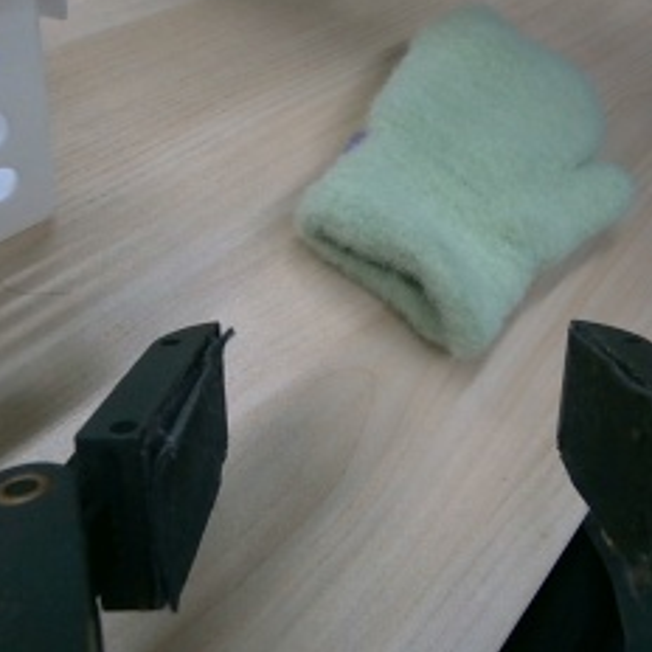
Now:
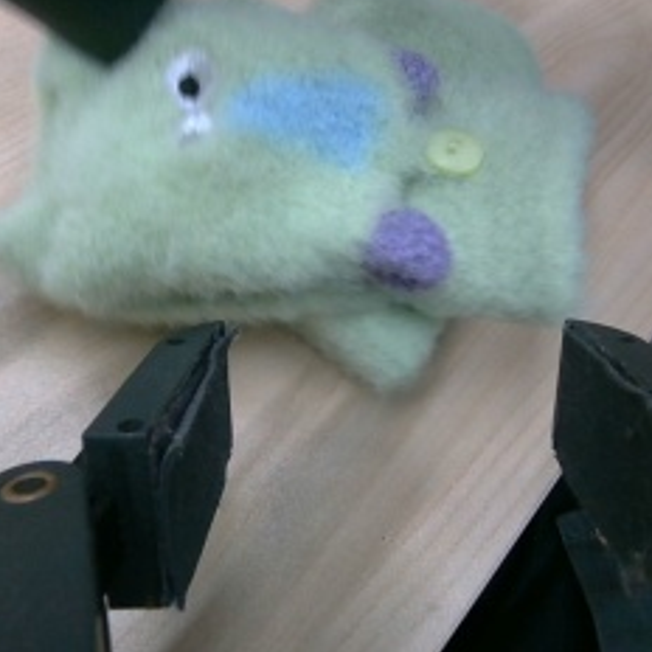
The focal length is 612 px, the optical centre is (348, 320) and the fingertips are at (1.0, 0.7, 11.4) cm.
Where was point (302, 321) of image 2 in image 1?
[407, 295]
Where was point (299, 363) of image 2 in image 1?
[394, 331]
